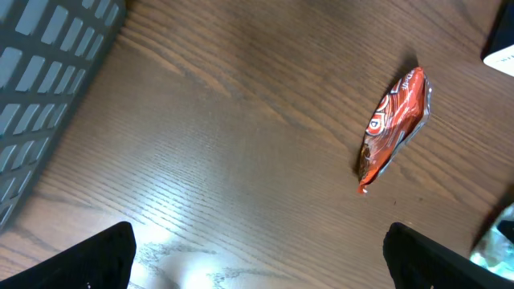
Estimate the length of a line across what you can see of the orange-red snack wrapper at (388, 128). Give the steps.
True size ≈ 5.2 cm
Opposite edges: (373, 115), (406, 143)
Size in the image = √((406 − 373)² + (143 − 115)²) = 43 px
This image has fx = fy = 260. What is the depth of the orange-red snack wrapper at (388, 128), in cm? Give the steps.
Depth = focal length × true size / size in the image = 260 × 5.2 / 43 = 31.4 cm
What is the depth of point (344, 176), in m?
0.34
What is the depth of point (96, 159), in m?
0.30
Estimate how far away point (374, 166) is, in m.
0.31
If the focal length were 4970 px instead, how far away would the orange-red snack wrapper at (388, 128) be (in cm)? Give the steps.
Depth = focal length × true size / size in the image = 4970 × 5.2 / 43 = 601.0 cm
